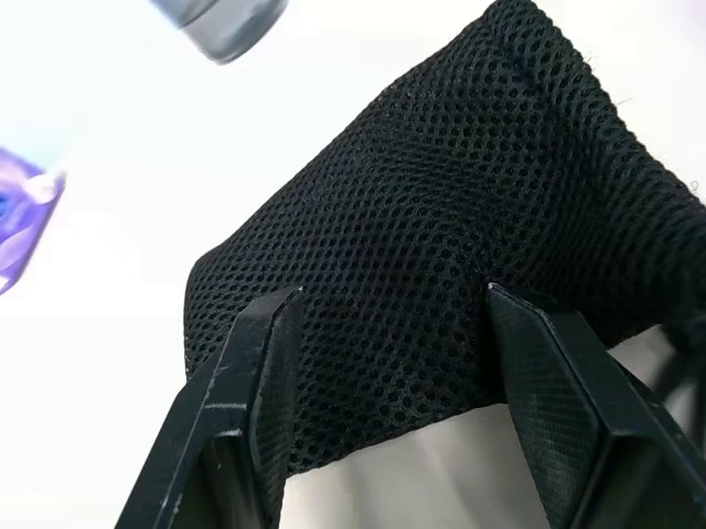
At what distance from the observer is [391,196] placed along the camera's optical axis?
11.7cm

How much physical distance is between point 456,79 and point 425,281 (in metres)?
0.059

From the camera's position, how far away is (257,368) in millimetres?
65

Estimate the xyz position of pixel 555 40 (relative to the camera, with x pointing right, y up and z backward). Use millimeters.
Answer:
(48, 54, -104)

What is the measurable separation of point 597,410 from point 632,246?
0.034 meters

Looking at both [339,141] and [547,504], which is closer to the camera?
[547,504]

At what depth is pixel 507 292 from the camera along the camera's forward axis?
0.279 feet

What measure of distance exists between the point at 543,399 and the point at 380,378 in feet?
0.124

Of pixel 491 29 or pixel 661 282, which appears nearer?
pixel 661 282

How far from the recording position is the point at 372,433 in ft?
0.307

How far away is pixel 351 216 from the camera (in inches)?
4.88

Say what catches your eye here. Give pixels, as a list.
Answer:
- mesh fabric (441, 220)

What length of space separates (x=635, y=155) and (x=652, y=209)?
0.012m

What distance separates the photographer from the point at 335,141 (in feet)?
0.492

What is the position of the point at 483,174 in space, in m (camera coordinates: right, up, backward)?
(0.032, 0.022, -0.108)

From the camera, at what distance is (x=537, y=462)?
7.1 cm

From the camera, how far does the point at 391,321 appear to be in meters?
0.104

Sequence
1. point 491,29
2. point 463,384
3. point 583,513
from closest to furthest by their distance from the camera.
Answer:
point 583,513 < point 463,384 < point 491,29
